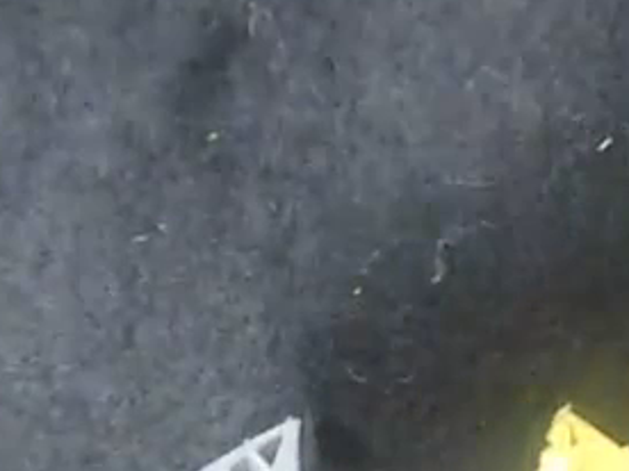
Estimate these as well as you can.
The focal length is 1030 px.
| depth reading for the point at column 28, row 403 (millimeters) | 127 |
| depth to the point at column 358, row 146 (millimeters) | 115 |
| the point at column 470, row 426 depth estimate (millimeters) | 122 |
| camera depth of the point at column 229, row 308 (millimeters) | 121 |
